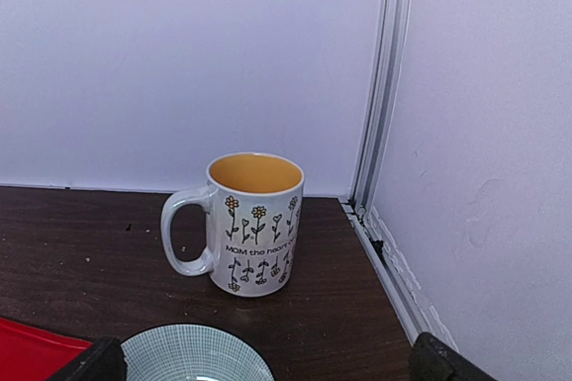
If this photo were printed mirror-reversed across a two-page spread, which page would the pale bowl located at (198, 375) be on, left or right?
right

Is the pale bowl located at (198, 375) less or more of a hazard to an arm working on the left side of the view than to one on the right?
more

